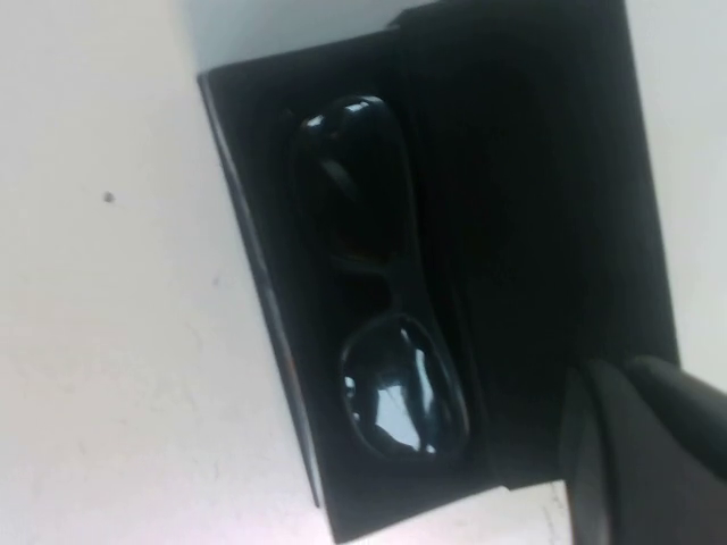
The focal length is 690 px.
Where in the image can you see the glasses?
(381, 341)

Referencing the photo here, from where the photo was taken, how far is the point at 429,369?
0.250 metres

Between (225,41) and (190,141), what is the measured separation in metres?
0.037

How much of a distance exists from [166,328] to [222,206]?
4.8 centimetres

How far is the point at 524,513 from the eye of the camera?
0.286m

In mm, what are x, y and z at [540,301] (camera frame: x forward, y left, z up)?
(246, -64, -5)

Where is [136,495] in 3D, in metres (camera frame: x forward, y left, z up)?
(0.253, 0.082, -0.076)

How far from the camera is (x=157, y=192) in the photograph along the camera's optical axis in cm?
24.1

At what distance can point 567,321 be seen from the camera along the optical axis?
0.817 feet

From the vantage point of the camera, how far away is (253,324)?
0.836 feet

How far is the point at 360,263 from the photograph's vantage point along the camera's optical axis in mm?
240

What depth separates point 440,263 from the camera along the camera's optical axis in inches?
9.50

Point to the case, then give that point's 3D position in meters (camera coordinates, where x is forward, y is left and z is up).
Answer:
[534, 227], at (0.242, -0.061, 0.021)

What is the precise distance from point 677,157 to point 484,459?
15.6 cm

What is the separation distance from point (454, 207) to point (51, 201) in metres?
0.137

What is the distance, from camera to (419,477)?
0.848 ft

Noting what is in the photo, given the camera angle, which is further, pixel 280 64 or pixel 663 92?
pixel 663 92
